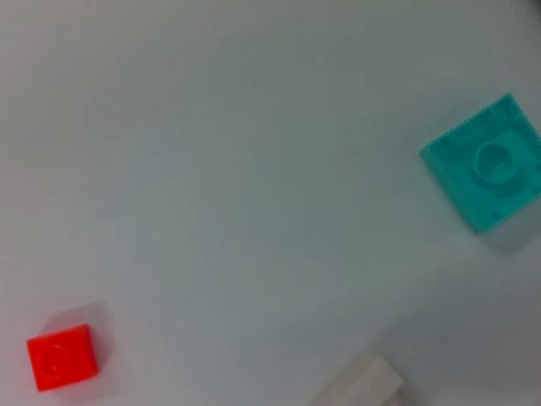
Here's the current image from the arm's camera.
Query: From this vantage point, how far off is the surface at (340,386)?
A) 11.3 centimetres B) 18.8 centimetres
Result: B
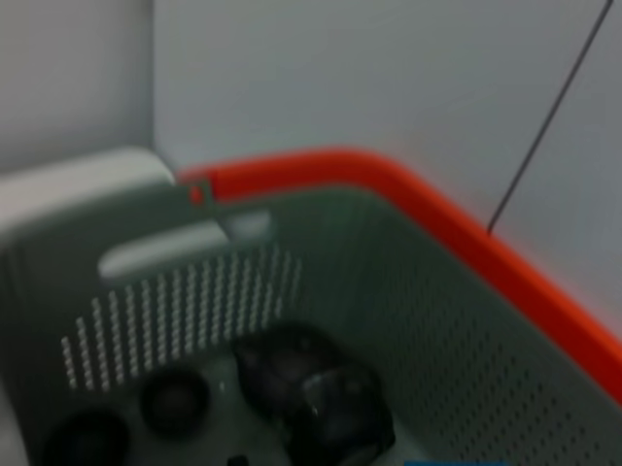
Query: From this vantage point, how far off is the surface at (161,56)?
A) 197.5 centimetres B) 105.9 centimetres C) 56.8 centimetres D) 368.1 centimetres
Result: C
